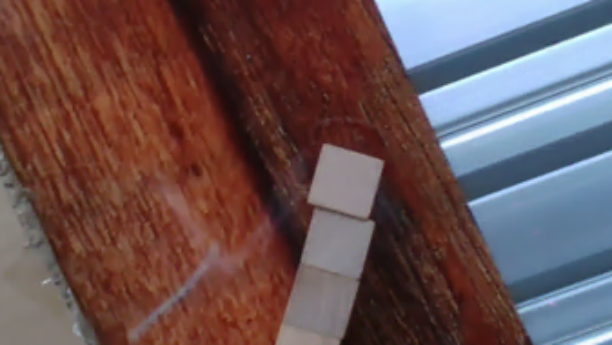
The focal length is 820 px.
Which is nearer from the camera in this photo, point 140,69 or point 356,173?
point 356,173

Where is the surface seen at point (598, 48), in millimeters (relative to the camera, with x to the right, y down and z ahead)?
(98, -41, 275)

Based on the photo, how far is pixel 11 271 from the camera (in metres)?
0.271

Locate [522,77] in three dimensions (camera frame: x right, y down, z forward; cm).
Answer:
(7.2, -3.2, 27.5)

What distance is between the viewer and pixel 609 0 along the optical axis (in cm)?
27.5

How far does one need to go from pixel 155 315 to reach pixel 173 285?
12mm

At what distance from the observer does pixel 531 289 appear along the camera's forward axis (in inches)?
10.81

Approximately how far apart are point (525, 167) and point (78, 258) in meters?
0.154

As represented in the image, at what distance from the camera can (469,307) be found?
27.4cm

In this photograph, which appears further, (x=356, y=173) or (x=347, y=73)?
(x=347, y=73)

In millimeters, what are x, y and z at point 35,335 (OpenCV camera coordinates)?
(-89, 54, 271)

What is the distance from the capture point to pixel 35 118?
277 mm

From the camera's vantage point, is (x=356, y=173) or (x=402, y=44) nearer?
(x=356, y=173)

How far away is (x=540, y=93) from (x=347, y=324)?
10.1 cm

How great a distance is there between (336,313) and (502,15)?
0.372ft

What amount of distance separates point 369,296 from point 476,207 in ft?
0.154

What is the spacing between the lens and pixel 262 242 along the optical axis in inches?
10.85

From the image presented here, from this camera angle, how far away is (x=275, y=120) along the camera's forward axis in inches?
10.86

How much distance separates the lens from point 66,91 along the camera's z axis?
27.7 centimetres

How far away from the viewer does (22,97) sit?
0.277 meters

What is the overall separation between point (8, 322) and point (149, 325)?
4.6cm
